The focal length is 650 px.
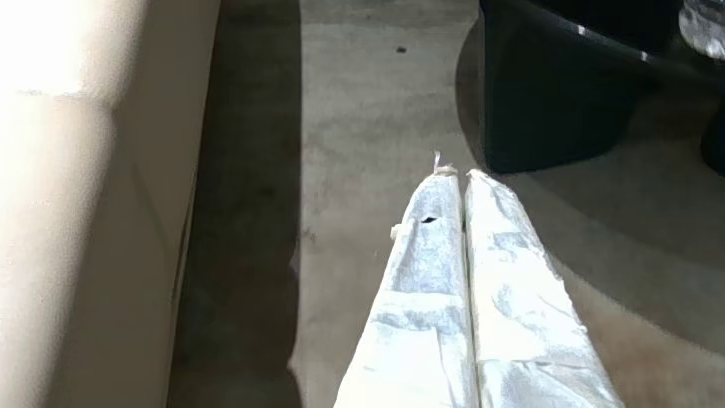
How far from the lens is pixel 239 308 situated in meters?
0.863

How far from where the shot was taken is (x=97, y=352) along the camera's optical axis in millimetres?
410

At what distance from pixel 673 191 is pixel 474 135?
0.330 meters

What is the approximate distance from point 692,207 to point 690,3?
0.560m

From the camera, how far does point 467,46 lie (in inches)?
49.29

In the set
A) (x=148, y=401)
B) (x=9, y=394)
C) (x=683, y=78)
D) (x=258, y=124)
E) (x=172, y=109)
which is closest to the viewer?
(x=9, y=394)

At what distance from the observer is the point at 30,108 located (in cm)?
47.1

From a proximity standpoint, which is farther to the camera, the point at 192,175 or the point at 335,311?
the point at 335,311

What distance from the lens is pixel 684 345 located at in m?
0.815

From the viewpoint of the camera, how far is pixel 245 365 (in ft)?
2.651

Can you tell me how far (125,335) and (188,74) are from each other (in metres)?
0.384

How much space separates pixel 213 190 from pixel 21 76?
0.514 metres

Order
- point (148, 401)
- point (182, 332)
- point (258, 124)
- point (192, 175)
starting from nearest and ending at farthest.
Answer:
point (148, 401) < point (192, 175) < point (182, 332) < point (258, 124)

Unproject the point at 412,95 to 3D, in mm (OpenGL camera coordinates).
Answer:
(91, 192, -1154)

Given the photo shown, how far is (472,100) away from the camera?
3.759 feet

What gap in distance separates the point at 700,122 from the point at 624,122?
19.8 cm

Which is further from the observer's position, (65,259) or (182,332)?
(182,332)

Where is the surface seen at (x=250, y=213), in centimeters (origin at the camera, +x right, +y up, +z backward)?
(-16.5, -1.5, -97.3)

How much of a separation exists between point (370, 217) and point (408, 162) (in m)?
0.132

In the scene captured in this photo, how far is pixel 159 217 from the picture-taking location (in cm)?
61.0

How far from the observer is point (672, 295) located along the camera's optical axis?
86.5 centimetres

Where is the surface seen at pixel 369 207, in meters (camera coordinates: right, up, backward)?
(0.012, -0.006, -0.981)

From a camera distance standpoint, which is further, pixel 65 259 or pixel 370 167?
pixel 370 167
